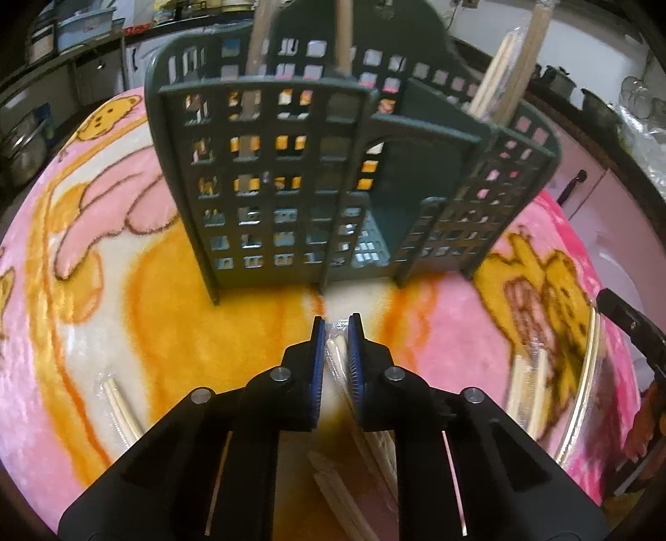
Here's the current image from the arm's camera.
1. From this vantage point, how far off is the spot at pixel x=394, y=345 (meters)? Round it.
0.13
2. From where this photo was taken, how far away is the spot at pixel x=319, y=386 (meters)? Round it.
0.08
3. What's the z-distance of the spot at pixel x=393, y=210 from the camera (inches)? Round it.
6
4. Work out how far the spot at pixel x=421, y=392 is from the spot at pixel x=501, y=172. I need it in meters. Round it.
0.10
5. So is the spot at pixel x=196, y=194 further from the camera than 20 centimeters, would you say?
No
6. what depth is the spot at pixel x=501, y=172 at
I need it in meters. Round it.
0.09
